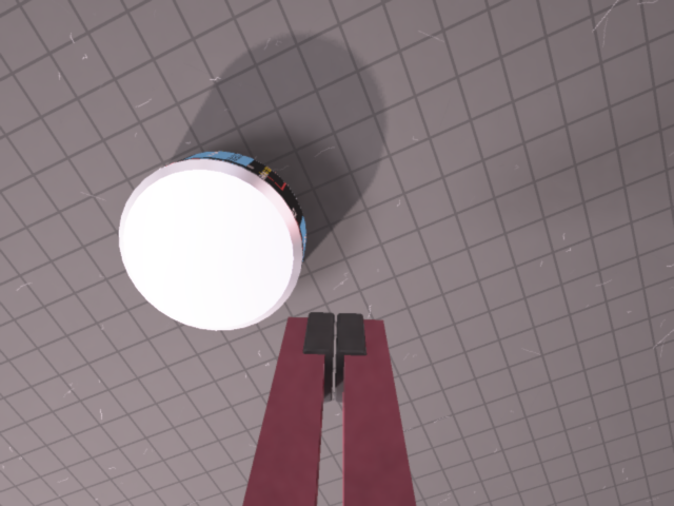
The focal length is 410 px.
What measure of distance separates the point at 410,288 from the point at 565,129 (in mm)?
112

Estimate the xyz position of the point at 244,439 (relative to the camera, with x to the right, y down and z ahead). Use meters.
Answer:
(-0.061, 0.123, 0.274)

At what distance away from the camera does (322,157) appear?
8.23 inches

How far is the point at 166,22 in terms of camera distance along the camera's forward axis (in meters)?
0.187

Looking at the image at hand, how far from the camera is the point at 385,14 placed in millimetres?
187

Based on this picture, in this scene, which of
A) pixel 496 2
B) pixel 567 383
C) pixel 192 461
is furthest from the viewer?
pixel 192 461

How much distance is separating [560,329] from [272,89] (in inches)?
8.30

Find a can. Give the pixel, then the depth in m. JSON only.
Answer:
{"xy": [214, 240], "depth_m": 0.187}

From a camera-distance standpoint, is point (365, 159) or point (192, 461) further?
point (192, 461)

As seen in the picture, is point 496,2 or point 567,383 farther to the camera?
point 567,383

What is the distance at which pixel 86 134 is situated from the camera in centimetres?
20.4

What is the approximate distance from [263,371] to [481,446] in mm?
155

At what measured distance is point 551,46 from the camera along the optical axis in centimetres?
19.2

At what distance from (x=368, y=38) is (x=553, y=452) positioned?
28.3 centimetres

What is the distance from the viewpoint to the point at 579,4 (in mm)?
186

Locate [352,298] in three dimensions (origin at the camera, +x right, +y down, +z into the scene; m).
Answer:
(0.009, 0.026, 0.237)

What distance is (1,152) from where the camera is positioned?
0.207m

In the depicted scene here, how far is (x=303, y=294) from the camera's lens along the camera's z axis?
0.775 feet
